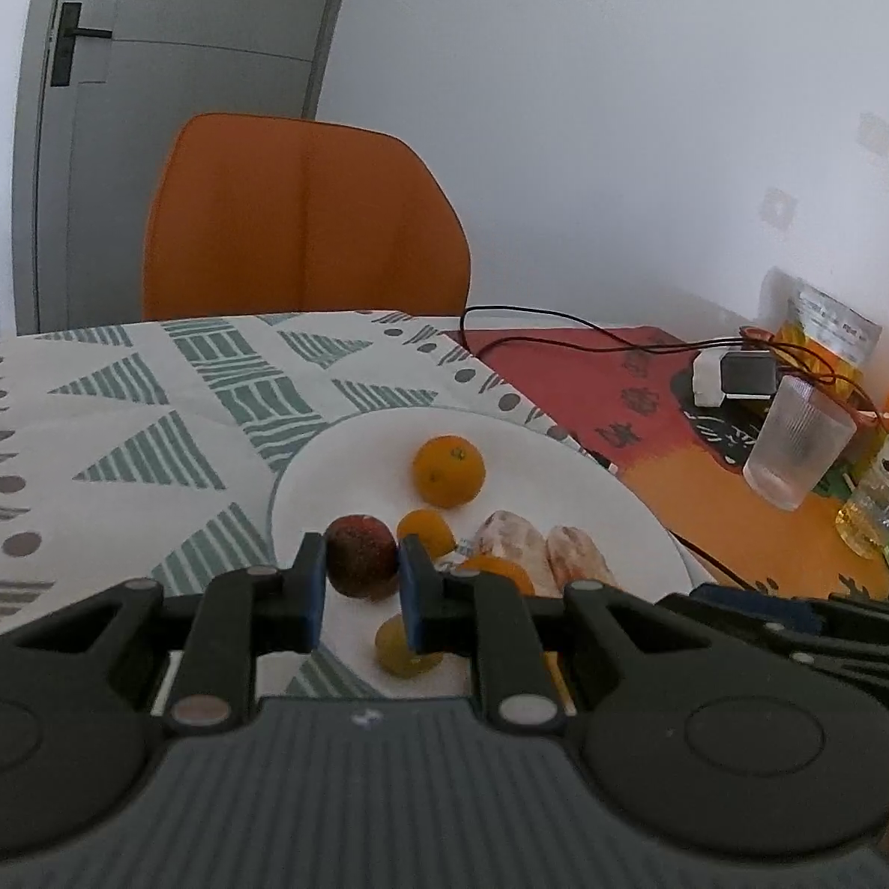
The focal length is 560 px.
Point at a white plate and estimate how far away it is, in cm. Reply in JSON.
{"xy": [582, 507], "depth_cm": 29.3}
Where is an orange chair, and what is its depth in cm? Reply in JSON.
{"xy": [304, 214], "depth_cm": 71.4}
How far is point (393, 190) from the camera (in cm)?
74.7
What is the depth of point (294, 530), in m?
0.222
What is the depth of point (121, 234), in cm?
141.3
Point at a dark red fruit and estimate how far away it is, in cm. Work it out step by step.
Location: (362, 565)
Opposite edges: (358, 514), (366, 599)
Size in pixels = sqrt((366 - 358)^2 + (599 - 514)^2) = 85 px
Actual size: about 2.3 cm
Distance from the camera = focal length * actual size / size in pixels = 560 * 2.3 / 85 = 15.2 cm
